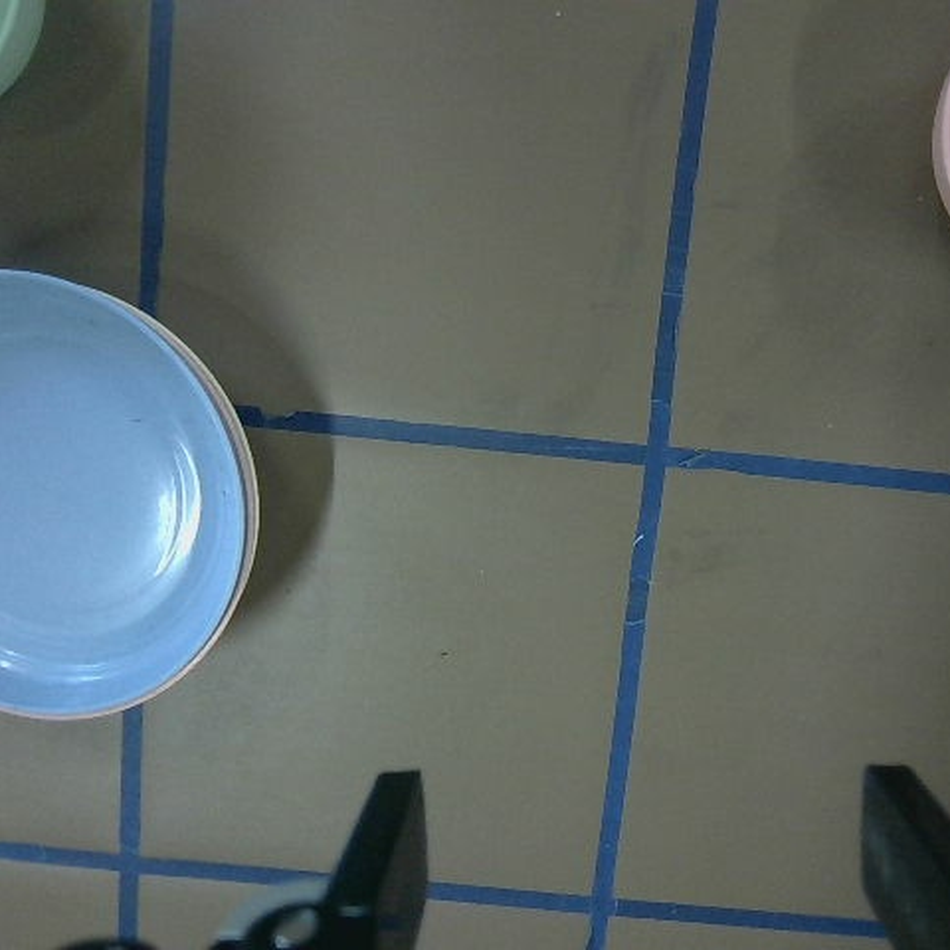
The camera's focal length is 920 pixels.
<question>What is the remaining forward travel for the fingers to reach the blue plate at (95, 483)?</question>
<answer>10.9 inches</answer>
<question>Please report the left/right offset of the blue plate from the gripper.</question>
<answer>Left by 9.3 inches</answer>
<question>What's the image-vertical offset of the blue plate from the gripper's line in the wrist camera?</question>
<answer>Up by 0.9 inches</answer>
